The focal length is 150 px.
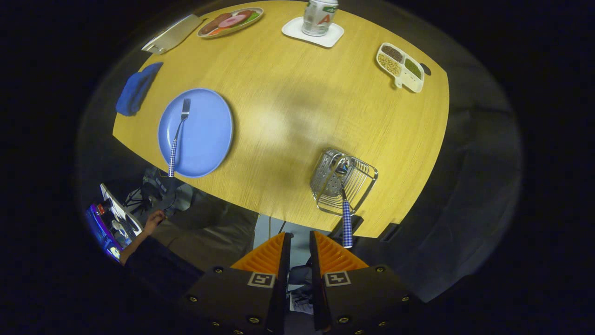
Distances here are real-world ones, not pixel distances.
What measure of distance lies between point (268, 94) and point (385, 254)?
1041 millimetres

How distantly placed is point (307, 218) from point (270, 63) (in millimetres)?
418

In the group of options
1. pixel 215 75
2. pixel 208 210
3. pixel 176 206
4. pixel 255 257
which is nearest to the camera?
pixel 255 257

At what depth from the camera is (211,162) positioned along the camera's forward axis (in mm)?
276

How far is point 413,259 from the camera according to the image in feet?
1.656

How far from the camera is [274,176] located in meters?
0.313

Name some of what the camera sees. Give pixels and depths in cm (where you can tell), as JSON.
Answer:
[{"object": "worktop", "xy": [288, 107], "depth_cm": 27.4}, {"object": "food plate", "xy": [230, 21]}, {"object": "blue plate", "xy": [209, 139], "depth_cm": 27.1}, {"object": "can", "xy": [319, 16]}, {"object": "wire holder", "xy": [343, 181]}, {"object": "blue cloth", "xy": [137, 88]}]

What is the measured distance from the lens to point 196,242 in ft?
0.968

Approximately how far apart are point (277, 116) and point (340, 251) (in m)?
0.276

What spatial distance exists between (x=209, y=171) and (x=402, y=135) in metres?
0.449

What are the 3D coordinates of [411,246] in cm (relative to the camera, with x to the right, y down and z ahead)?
(59.2, 44.8, 56.4)

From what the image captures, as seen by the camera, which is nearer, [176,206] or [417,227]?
[417,227]

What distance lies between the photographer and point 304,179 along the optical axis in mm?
321

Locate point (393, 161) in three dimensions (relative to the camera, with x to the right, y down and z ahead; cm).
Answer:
(22.8, -3.4, 32.9)

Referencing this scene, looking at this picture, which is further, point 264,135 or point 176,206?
point 176,206

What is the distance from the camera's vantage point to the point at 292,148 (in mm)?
299

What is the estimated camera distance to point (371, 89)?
26.9 centimetres

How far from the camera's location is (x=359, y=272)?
2.58 inches
